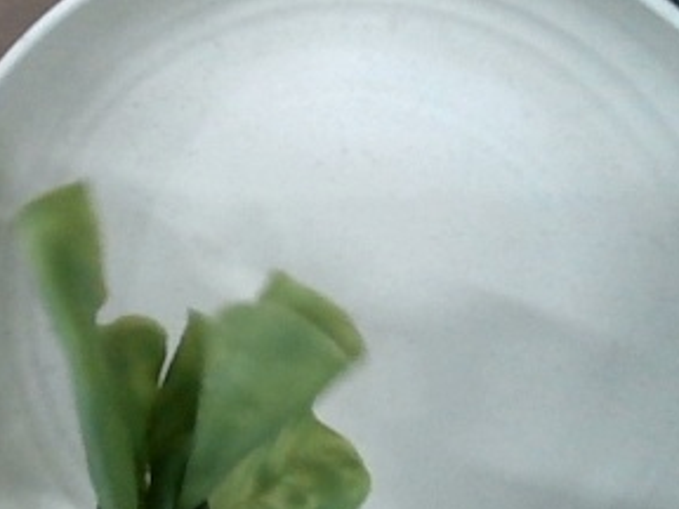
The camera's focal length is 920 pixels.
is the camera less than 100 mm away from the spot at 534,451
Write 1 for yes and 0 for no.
0
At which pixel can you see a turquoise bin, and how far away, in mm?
There isn't a turquoise bin in this view.
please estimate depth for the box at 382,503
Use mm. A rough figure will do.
I don't see any box in this image.
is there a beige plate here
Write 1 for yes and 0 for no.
1
